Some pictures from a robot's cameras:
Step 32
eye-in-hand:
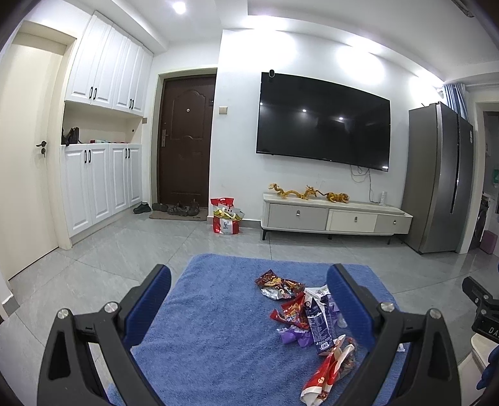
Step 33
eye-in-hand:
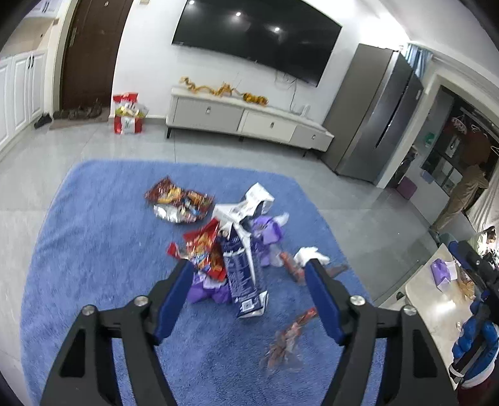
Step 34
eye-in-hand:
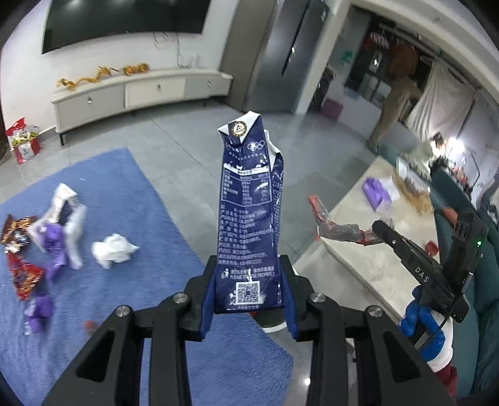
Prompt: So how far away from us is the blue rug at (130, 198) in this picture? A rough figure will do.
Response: 33 cm

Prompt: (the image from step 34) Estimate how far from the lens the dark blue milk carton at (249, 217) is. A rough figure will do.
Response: 12 cm

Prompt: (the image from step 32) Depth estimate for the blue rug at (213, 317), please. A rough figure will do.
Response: 37 cm

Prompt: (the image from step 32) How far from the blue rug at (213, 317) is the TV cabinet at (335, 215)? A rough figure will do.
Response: 172 cm

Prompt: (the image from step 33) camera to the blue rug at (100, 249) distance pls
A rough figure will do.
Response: 23 cm

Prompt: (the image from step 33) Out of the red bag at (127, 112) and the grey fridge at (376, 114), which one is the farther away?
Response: The grey fridge

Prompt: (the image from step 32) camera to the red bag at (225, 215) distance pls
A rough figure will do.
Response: 194 cm

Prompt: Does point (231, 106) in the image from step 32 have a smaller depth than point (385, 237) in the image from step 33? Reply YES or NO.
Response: NO

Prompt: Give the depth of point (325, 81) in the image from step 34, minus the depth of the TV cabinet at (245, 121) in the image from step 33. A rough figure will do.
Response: 106 cm

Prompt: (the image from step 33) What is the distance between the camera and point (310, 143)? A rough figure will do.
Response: 210 cm

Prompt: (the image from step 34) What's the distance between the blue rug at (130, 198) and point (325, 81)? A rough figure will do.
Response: 354 cm

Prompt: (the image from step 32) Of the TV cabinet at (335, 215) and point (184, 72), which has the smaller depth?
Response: The TV cabinet at (335, 215)

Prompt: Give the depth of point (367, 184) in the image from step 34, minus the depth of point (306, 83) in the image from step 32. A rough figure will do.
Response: -104 cm

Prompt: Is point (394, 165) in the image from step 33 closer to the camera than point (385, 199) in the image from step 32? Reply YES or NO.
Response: NO

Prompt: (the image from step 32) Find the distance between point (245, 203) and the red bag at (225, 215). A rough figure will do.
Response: 29 cm

